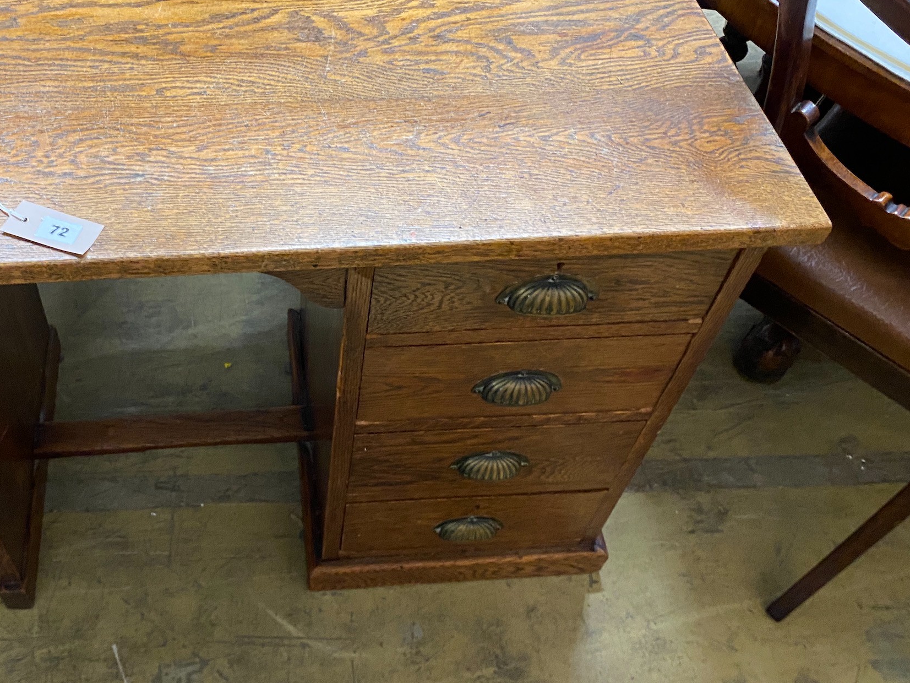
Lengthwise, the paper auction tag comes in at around 7.5 centimeters.
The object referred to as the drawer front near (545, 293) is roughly 32.5 centimeters long.
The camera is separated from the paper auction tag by 95.5 centimeters.
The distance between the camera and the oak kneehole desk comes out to 101.5 centimeters.
